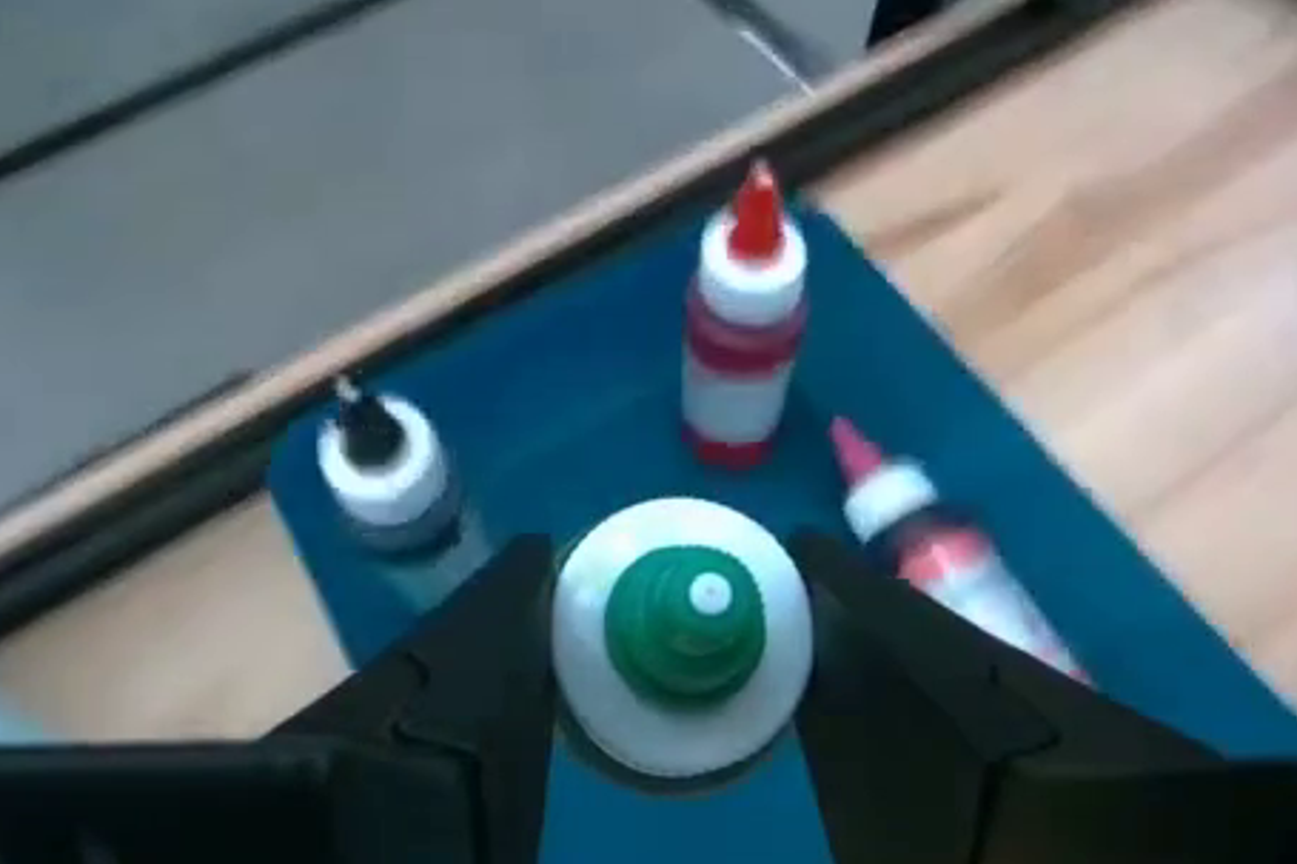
The real-world width of the red-topped bottle at column 745, row 303 is close to 33 millimeters.
